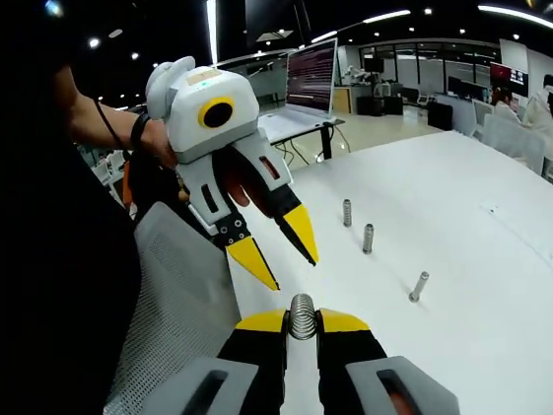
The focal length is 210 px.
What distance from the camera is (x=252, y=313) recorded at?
0.928 ft

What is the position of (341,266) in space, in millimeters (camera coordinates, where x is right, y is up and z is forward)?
(105, -96, 317)

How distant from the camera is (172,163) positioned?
208 millimetres

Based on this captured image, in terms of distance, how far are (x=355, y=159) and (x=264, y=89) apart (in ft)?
19.172

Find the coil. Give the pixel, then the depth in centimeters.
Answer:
[302, 310], 11.3 centimeters

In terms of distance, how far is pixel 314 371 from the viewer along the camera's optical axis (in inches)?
7.56

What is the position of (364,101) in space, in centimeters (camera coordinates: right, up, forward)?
(201.5, 259.2, 421.7)

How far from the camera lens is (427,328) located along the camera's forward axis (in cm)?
18.6

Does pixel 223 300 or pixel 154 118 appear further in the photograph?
pixel 223 300

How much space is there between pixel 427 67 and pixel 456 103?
5.626 feet

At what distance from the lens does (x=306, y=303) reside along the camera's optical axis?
12.1cm

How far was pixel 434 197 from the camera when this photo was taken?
39.6 cm

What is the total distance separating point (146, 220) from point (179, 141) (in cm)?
20.5

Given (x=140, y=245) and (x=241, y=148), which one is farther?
(x=140, y=245)

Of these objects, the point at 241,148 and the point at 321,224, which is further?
the point at 321,224

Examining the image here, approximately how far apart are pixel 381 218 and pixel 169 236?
39.8cm

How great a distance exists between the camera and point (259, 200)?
20.0 centimetres

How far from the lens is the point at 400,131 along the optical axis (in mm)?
3114
